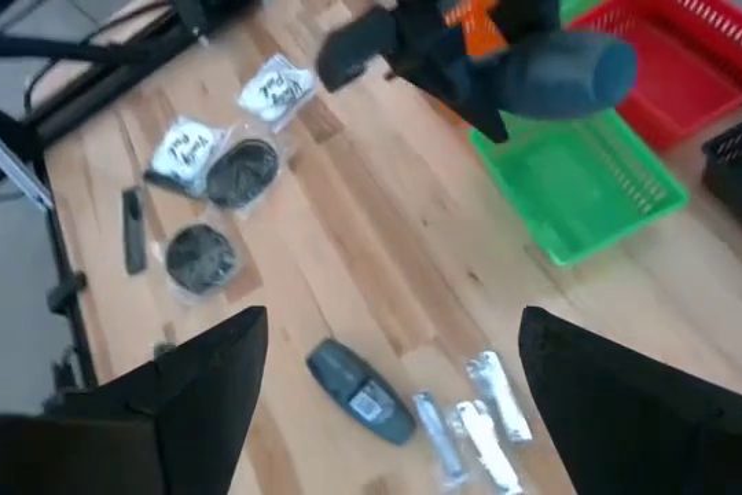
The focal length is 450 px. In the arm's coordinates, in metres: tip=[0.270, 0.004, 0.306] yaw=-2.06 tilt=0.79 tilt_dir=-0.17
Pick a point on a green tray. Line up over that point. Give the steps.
Green tray: at (586, 180)
Going straight down, the gripper lands at: (469, 399)
Error right in the picture ~ 0.126 m
Error up in the picture ~ 0.196 m
Picture right, in the arm's axes = (cos(yaw), sin(yaw)) = (cos(-2.06), sin(-2.06)) = (-0.470, -0.883)
Picture up, in the arm's axes = (-sin(yaw), cos(yaw)) = (0.883, -0.470)
Move = error right * picture right + error up * picture up = 0.126 * (-0.470, -0.883) + 0.196 * (0.883, -0.470) = (0.114, -0.203) m
Goal = tip + move = (0.270, 0.004) + (0.114, -0.203) = (0.384, -0.199) m
Length of the move = sqrt(0.114**2 + (-0.203)**2) = 0.233 m
Lined up before moving (within 0.02 m)? 0.233 >= 0.02, so no
